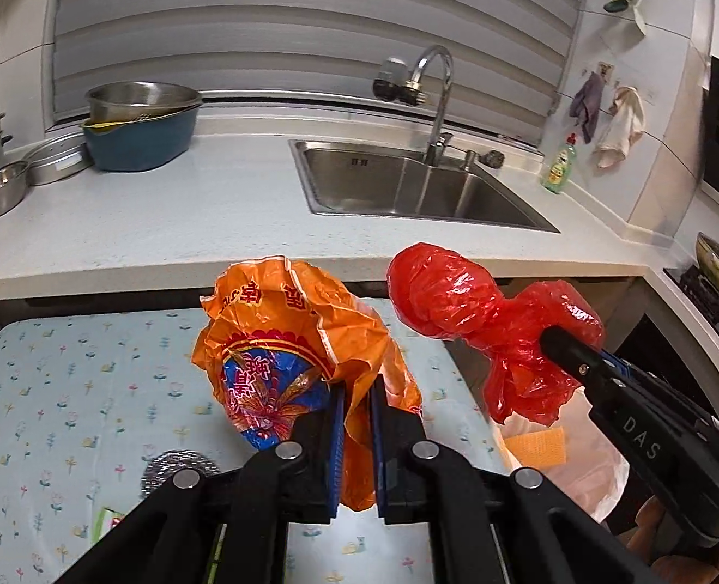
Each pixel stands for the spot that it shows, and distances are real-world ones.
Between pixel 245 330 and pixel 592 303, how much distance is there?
92.2cm

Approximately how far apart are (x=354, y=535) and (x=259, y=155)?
69.4cm

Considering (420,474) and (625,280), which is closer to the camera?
(420,474)

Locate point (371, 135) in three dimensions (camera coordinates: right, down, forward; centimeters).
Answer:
(3.4, -44.2, 87.5)

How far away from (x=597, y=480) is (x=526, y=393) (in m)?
0.384

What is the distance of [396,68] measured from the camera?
0.570 meters

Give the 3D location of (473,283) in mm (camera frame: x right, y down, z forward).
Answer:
(61, -5, 171)

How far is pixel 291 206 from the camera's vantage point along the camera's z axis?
0.501 metres

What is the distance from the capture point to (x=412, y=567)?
209 millimetres

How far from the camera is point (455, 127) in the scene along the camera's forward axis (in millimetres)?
967

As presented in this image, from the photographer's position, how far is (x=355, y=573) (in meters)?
0.201

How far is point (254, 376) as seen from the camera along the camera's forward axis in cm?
14.6

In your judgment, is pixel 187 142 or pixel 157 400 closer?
pixel 157 400

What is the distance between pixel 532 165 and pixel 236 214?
1103mm

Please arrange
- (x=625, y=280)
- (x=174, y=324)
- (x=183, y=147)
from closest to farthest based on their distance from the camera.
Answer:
(x=174, y=324) < (x=183, y=147) < (x=625, y=280)

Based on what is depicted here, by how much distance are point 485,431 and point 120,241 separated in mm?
514

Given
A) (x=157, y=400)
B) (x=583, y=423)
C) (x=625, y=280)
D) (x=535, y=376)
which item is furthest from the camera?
(x=625, y=280)

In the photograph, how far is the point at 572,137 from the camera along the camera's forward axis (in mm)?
844

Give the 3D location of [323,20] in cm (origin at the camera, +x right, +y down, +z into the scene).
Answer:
(-9.2, -70.7, 65.9)

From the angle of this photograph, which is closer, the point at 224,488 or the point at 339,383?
the point at 224,488

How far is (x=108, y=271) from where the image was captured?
1.069 ft

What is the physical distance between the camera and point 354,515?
0.799ft

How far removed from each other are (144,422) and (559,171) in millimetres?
1203
